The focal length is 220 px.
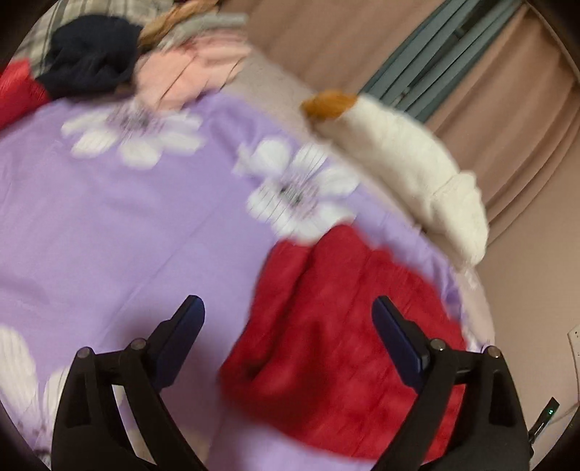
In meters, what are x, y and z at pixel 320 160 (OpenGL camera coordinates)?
(0.059, 0.154, -0.416)

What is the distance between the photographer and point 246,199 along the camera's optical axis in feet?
1.019

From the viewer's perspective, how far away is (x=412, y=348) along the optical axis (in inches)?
2.65

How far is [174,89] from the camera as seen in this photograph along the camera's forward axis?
290mm

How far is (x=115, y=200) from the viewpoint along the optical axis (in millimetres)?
186

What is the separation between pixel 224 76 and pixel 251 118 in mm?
130

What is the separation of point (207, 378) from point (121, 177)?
241mm

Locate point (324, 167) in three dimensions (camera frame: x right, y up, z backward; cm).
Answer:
(6.7, 13.9, -41.6)

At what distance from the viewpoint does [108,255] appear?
15.8 centimetres

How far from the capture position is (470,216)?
411 millimetres

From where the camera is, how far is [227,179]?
31.0cm

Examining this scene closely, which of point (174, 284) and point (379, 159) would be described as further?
point (379, 159)

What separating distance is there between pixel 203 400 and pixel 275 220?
24.4cm

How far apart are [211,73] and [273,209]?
1.065ft

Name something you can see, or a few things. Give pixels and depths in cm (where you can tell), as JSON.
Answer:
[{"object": "bed", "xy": [275, 78]}, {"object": "white fleecy garment", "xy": [409, 170], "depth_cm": 42.4}, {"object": "purple floral bedsheet", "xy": [127, 225], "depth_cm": 18.5}, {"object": "folded red quilted jacket", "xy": [336, 326]}]

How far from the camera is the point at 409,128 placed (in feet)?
1.376

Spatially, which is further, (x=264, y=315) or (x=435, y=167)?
(x=435, y=167)

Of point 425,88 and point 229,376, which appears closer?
point 229,376
